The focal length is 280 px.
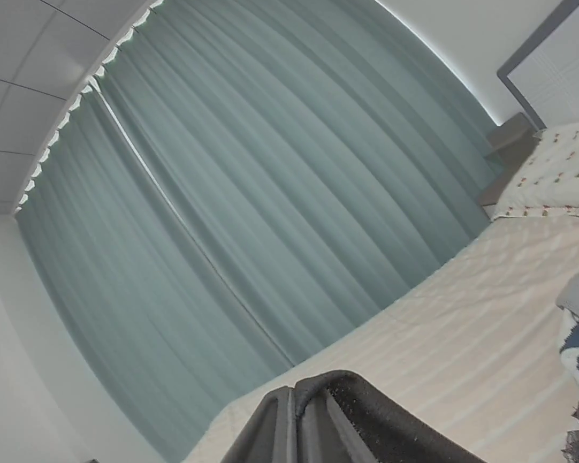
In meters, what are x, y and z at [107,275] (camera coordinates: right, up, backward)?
(-1.328, -0.308, -1.779)

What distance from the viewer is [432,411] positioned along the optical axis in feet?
1.34

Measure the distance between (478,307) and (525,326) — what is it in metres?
0.18

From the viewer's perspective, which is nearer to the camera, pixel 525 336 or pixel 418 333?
pixel 525 336

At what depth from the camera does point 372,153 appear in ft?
4.45

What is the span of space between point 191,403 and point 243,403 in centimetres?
85.1

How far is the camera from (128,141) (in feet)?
5.47

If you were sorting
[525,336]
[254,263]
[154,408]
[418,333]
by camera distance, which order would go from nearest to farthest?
[525,336] < [418,333] < [254,263] < [154,408]

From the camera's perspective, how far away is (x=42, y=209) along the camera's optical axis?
6.413ft

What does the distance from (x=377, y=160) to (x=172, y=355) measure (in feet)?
5.79

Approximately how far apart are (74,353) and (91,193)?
1363mm

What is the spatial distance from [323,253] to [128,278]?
1341 mm

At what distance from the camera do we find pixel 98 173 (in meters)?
1.75

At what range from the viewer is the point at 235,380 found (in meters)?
1.59

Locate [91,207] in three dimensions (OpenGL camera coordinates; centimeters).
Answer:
(-146.0, 19.1, -178.3)

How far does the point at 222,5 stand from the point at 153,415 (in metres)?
2.99

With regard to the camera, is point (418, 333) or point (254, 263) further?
point (254, 263)

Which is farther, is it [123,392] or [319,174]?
[123,392]

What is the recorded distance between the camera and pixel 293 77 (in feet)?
4.65

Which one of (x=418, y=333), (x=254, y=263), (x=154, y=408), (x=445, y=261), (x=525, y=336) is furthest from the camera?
(x=154, y=408)

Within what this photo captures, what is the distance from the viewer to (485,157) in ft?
4.06

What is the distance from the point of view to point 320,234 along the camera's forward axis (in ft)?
4.70

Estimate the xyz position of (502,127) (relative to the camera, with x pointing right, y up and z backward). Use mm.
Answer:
(1033, 516, -1107)
